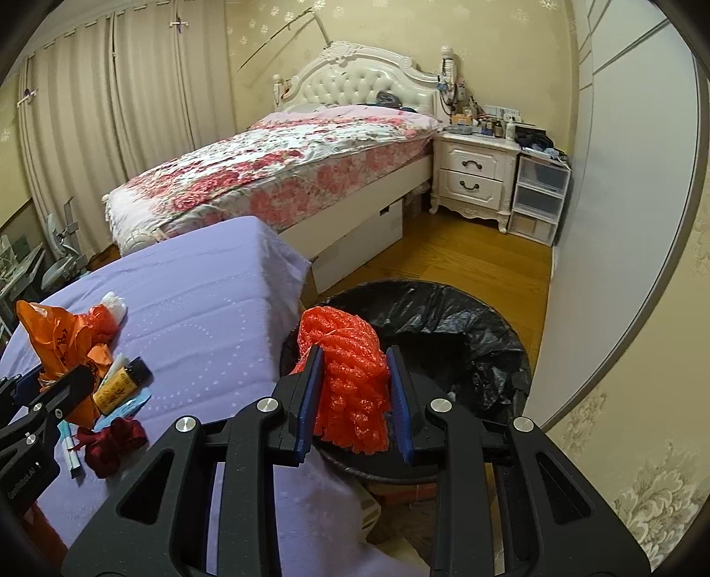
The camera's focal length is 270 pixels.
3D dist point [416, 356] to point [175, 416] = 12 inches
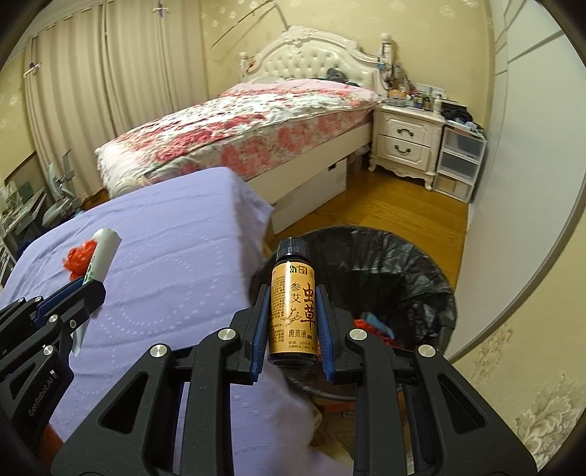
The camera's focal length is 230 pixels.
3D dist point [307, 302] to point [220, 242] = 7 inches
